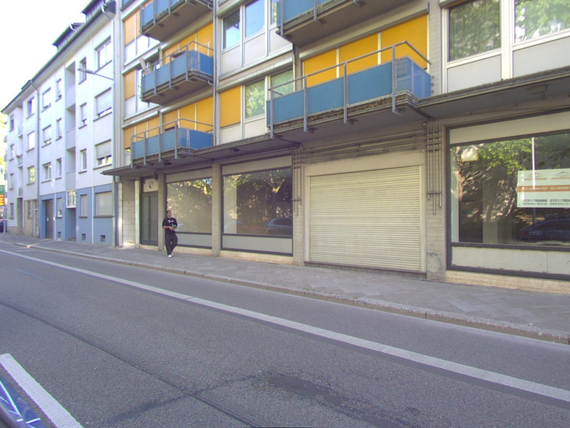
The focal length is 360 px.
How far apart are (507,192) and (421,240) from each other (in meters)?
7.77

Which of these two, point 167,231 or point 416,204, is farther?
point 167,231

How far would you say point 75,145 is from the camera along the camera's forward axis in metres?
23.2

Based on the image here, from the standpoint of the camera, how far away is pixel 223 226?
13154 mm

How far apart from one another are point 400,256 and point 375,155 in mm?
2526

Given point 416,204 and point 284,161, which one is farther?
point 284,161

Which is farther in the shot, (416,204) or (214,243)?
(214,243)

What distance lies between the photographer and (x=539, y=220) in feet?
59.3

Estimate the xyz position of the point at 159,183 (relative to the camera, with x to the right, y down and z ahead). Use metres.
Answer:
(-5.66, -1.34, 15.99)

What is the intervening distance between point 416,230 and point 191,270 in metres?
6.42

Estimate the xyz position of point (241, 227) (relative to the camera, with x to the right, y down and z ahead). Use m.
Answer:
(-2.32, 0.68, 19.10)

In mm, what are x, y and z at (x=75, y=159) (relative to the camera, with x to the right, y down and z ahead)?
(-14821, -3755, 25231)

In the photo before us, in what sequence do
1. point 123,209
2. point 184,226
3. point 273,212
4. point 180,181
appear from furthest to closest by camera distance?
point 273,212 → point 123,209 → point 184,226 → point 180,181

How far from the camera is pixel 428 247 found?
8.03 metres

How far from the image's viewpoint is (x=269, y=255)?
37.3 ft

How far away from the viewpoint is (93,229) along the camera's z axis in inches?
830

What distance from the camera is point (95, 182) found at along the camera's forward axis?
821 inches

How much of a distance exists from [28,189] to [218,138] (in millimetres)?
27061

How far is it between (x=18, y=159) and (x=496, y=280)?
131ft

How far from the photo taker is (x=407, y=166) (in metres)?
8.45

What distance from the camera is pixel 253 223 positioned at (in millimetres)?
19769

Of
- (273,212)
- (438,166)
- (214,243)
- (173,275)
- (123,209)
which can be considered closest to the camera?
(438,166)

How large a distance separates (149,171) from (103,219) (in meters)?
5.75
